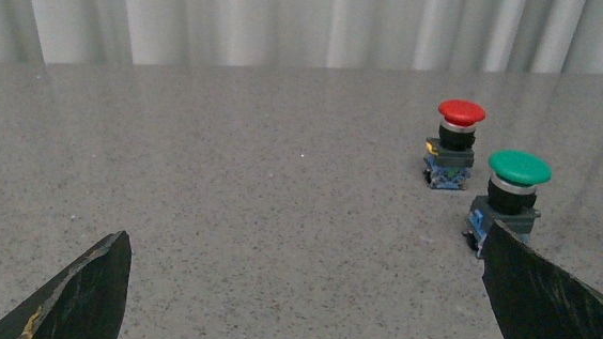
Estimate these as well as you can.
Q: How close are the fingertips to the green-capped button at pixel (x=519, y=167), distance-wise? In metres, please. Number only.
A: 0.25
